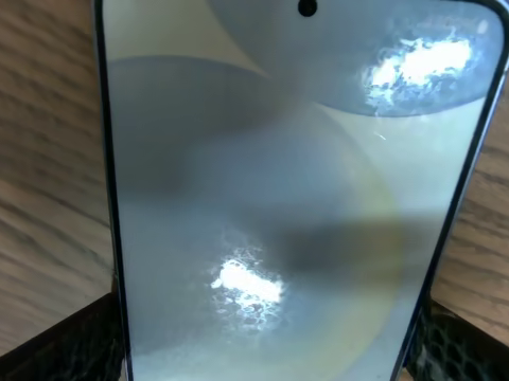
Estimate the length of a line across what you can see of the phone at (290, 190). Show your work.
Real size ≈ 8.1 cm
Endpoints: (109, 190), (463, 190)
Size in pixels = 463 - 109 = 354 px
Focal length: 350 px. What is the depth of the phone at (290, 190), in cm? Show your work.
Distance = focal length * real size / size in pixels = 350 * 8.1 / 354 = 8.0 cm
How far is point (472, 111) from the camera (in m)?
0.071
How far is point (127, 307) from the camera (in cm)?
8.9
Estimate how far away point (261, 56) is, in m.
0.067
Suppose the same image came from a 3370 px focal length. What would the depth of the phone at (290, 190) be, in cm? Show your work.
Distance = focal length * real size / size in pixels = 3370 * 8.1 / 354 = 77.1 cm
